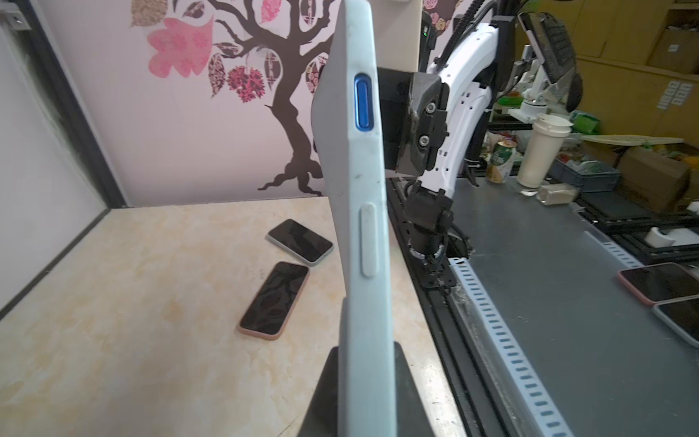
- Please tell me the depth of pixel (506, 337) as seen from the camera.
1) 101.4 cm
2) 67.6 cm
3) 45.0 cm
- 3) 45.0 cm
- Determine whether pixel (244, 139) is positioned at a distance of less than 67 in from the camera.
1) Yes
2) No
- 1) Yes
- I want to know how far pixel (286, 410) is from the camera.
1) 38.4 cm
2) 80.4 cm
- 1) 38.4 cm
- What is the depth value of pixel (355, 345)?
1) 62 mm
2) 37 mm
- 1) 62 mm
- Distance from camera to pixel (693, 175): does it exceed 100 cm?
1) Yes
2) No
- 1) Yes
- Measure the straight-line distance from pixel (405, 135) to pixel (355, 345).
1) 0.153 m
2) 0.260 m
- 1) 0.153 m
